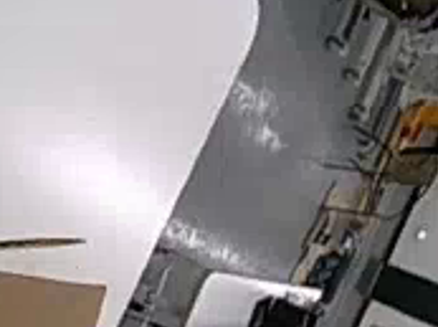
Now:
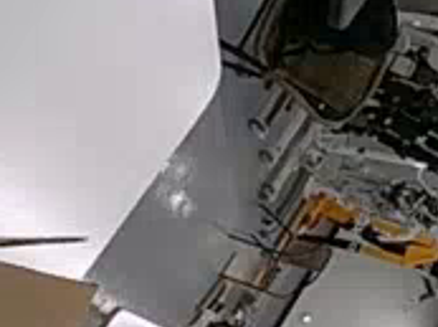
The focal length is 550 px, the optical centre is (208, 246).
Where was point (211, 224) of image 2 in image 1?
[303, 157]
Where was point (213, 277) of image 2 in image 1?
[315, 211]
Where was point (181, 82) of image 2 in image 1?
[212, 27]
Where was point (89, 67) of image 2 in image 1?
[95, 38]
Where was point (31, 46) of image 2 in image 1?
[17, 33]
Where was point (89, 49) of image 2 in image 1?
[89, 18]
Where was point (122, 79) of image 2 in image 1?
[139, 42]
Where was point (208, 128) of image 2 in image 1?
[282, 57]
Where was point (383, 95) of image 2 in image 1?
out of view
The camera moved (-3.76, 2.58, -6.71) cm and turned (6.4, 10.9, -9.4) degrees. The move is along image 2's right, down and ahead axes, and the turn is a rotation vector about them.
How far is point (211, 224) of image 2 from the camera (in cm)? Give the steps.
Same point in image 1: (303, 157)
Lens distortion: small
With the camera's turn undone = (303, 157) rotated by (-6.4, -10.9, 9.4) degrees = (205, 228)
Parallax in x = 205 - 211 = -6 px, too small to triangulate
Depth ~ 389.4 cm
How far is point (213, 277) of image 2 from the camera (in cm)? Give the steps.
Same point in image 1: (315, 211)
Lens distortion: small
With the camera's turn undone = (315, 211) rotated by (-6.4, -10.9, 9.4) degrees = (209, 282)
Parallax in y = 282 - 277 = 5 px, too small to triangulate
Depth ~ 462.9 cm
